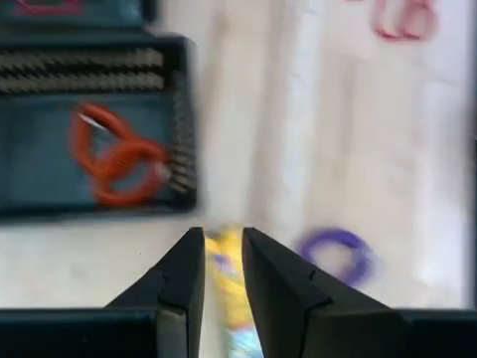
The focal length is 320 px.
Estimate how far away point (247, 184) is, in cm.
24.5
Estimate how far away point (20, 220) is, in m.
0.183
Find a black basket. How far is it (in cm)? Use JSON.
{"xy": [4, 174], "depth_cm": 22.7}
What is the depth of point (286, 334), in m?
0.069
